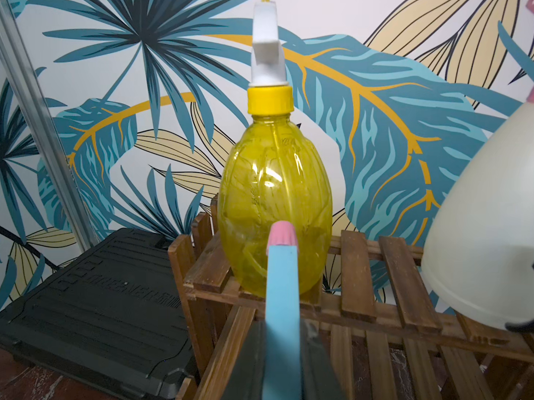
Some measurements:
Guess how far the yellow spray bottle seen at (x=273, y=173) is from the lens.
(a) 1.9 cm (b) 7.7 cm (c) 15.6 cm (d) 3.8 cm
c
